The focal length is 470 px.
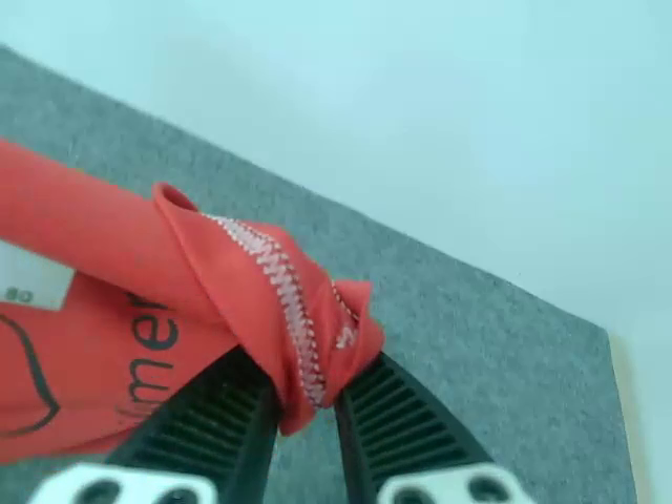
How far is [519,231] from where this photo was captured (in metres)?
0.556

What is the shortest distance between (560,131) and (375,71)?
18.8cm

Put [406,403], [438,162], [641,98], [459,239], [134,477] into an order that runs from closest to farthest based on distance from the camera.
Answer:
[134,477] < [406,403] < [641,98] < [438,162] < [459,239]

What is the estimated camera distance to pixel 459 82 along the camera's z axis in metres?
0.446

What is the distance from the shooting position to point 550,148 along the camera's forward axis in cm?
47.5

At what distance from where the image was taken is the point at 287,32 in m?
0.445

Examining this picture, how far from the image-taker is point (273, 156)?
21.56 inches

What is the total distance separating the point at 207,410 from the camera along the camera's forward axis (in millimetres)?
93

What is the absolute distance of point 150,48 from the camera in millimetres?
489

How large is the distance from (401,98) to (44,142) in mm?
349

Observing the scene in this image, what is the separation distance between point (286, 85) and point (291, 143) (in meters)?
0.067

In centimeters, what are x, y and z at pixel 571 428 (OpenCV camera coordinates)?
(24.9, 19.4, 52.4)

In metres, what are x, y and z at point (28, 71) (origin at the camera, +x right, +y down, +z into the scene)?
(-0.335, -0.191, 0.499)

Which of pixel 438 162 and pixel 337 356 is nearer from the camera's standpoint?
pixel 337 356

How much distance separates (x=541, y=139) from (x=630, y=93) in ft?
0.269

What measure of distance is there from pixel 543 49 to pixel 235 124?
1.043 feet

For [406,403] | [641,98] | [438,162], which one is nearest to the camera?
[406,403]

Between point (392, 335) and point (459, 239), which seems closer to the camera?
point (392, 335)

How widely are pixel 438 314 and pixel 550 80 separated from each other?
0.860ft

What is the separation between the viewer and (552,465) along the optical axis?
1.600 ft

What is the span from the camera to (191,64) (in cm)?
49.1

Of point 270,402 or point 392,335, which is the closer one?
point 270,402

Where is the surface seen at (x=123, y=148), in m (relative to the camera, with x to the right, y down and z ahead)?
(-0.230, -0.107, 0.491)
